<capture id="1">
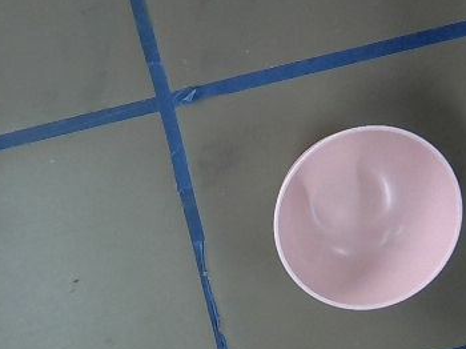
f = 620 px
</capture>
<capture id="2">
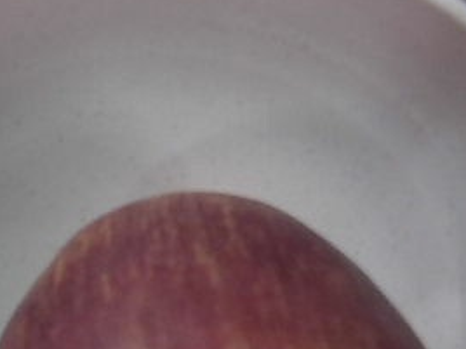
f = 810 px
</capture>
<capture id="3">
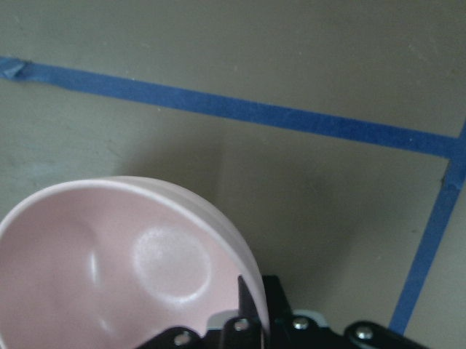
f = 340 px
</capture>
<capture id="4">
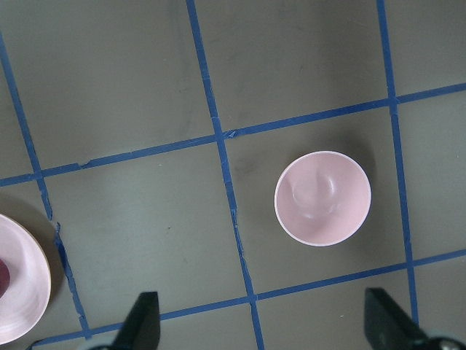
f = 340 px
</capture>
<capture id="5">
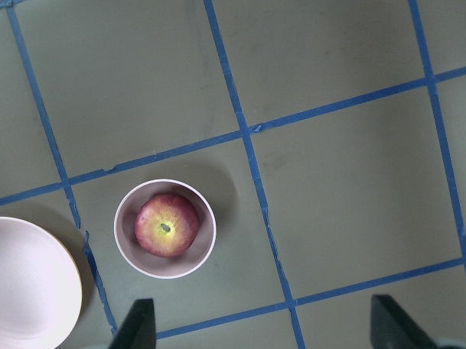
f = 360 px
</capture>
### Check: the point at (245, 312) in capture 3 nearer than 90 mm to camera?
no

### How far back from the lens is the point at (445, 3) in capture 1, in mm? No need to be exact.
around 417 mm

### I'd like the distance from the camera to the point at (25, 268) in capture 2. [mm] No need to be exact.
around 176 mm

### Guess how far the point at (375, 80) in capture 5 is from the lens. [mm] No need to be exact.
around 436 mm

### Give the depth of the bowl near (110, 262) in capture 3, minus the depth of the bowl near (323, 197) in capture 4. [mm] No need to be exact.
-292 mm

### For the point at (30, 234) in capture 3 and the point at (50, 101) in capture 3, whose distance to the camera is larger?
the point at (50, 101) in capture 3

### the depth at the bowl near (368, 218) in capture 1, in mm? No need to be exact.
around 439 mm

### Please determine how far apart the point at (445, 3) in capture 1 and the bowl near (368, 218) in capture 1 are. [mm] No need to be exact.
around 152 mm

